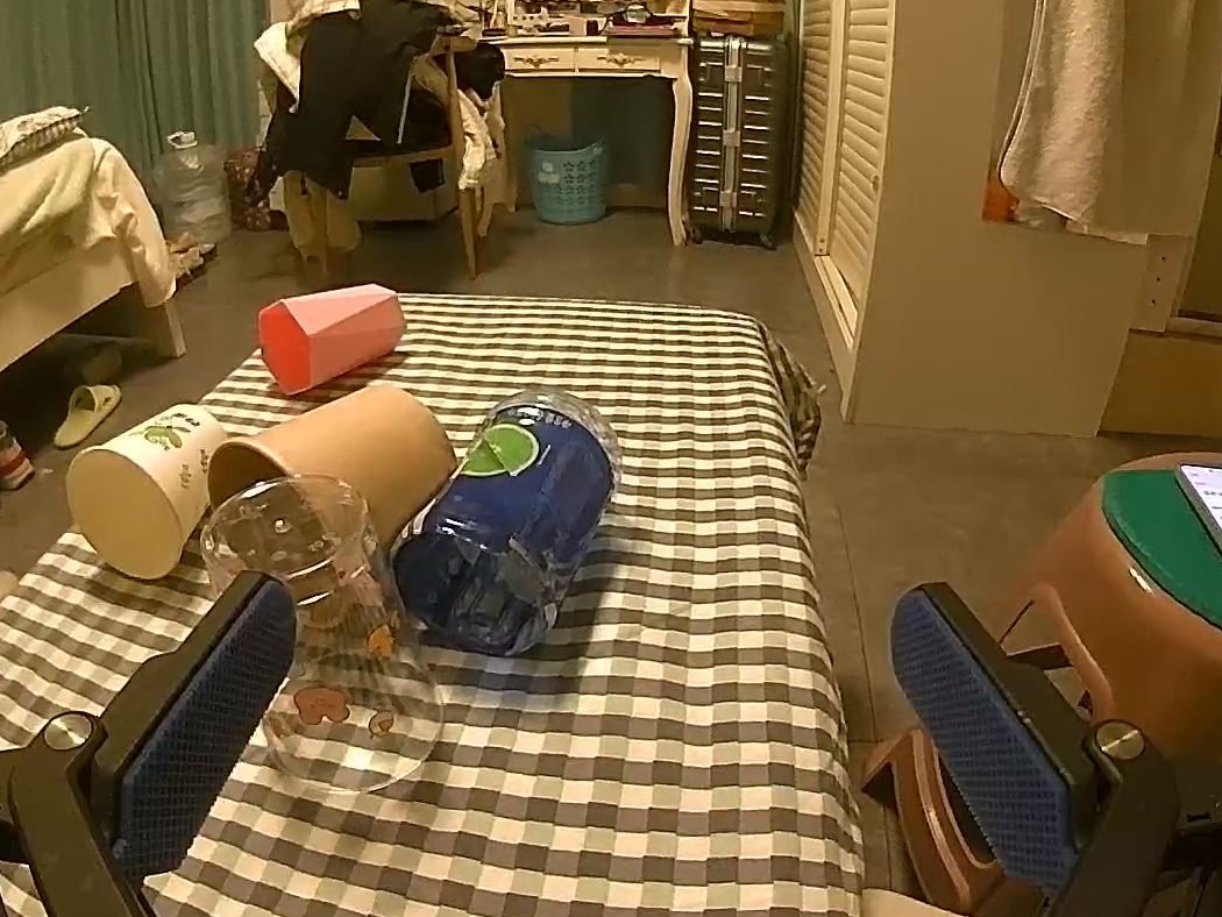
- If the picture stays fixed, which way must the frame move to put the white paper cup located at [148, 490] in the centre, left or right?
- left
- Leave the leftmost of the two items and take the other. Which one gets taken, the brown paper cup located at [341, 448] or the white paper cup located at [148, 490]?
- the brown paper cup
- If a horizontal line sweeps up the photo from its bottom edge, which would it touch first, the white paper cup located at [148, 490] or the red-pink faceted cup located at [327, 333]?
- the white paper cup
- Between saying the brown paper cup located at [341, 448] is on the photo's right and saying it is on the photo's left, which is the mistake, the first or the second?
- the first
